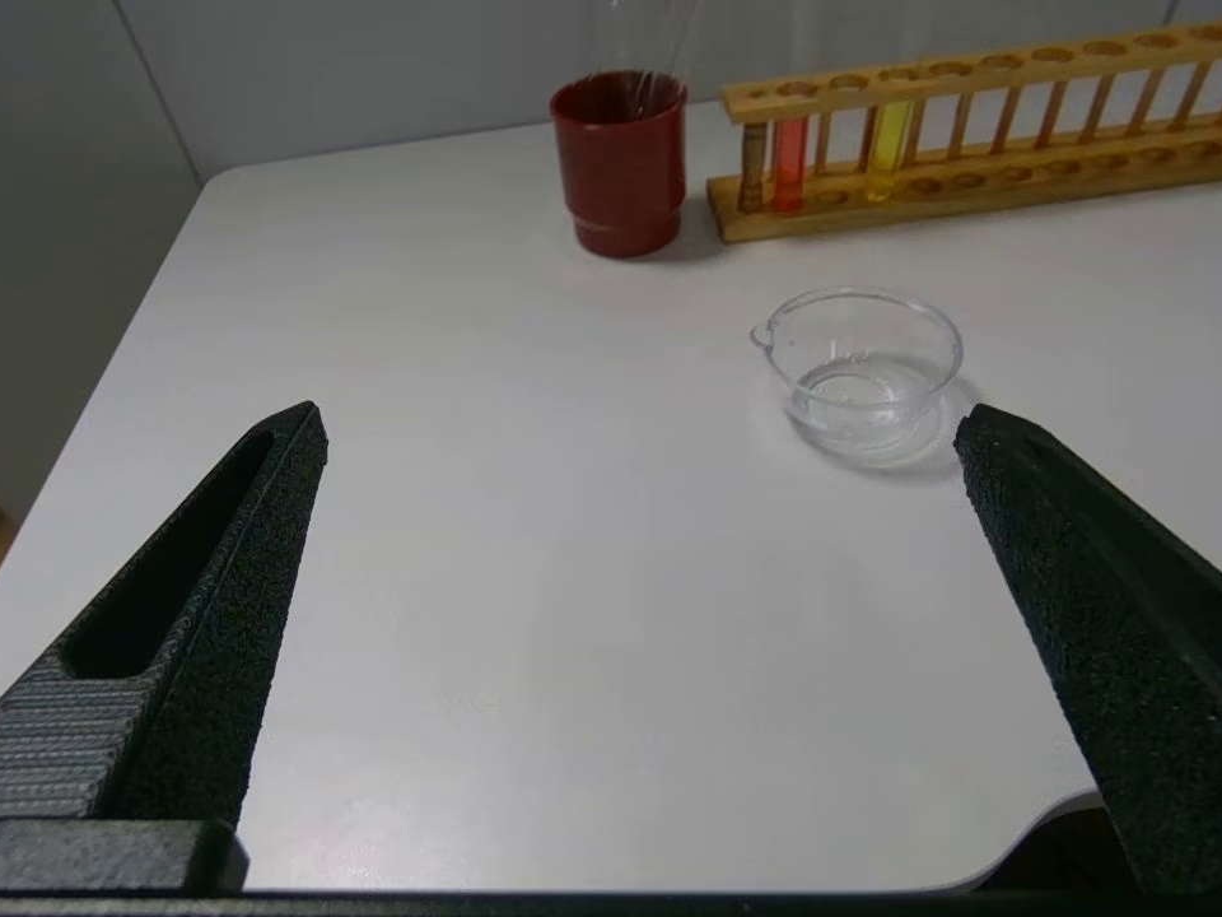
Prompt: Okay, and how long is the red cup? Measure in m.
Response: 0.115m.

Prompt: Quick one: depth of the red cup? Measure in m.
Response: 0.466m.

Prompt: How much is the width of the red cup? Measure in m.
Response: 0.072m.

